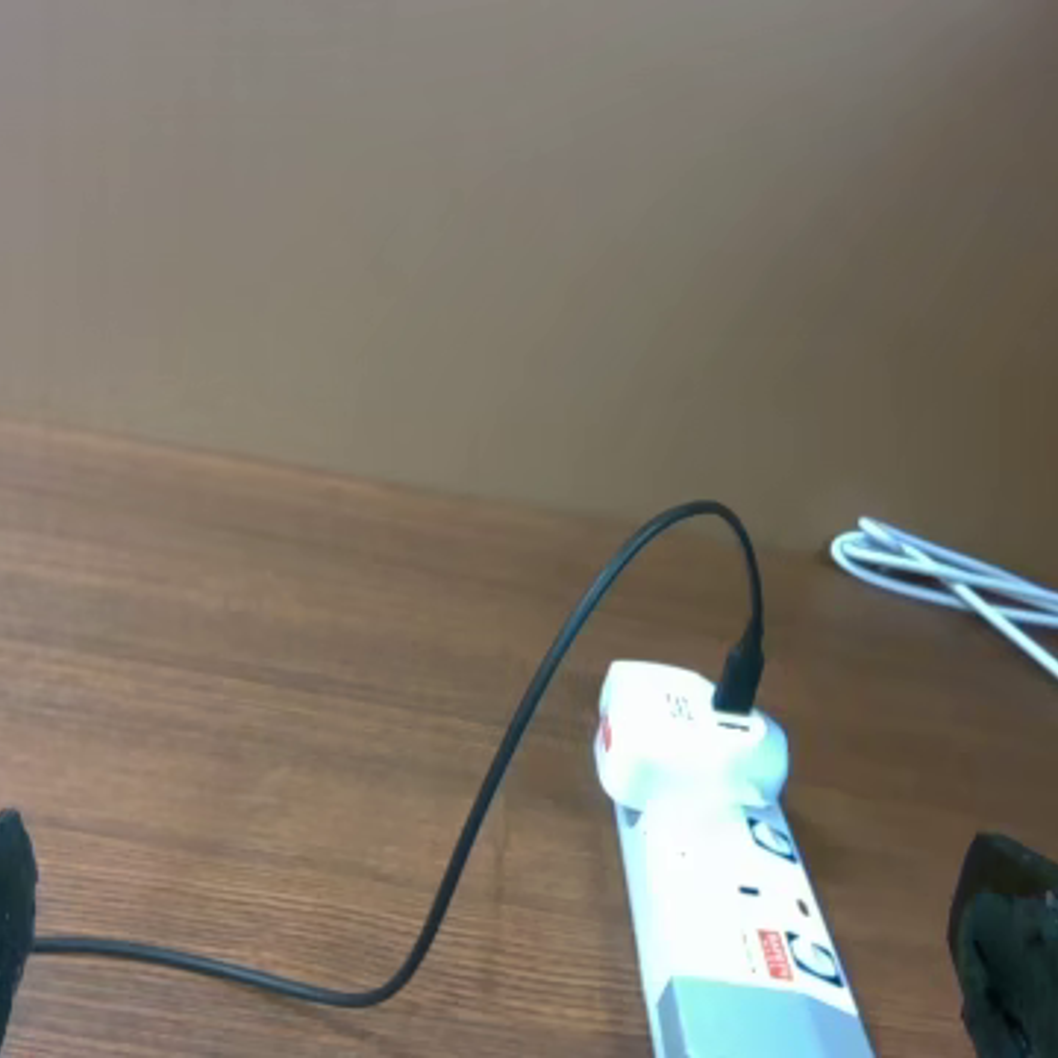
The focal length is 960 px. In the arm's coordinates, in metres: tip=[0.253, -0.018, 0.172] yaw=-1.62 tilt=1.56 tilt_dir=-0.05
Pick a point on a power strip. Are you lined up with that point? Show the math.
Power strip: at (736, 950)
Where the gripper would land if it went straight down: below the picture
Gap right in the picture ≈ 0.108 m
Gap up in the picture ≈ 0.141 m
Picture right, in the arm's axes = (cos(yaw), sin(yaw)) = (cos(-1.62), sin(-1.62)) = (-0.049, -0.999)
Picture up, in the arm's axes = (-sin(yaw), cos(yaw)) = (0.999, -0.049)
Move = gap right * picture right + gap up * picture up = 0.108 * (-0.049, -0.999) + 0.141 * (0.999, -0.049) = (0.136, -0.115) m
New position = tip + move = (0.253, -0.018) + (0.136, -0.115) = (0.389, -0.133) m
Length of the move = sqrt(0.136^2 + (-0.115)^2) = 0.178 m
Lined up (within 0.02 m)? 0.178 >= 0.02, so no
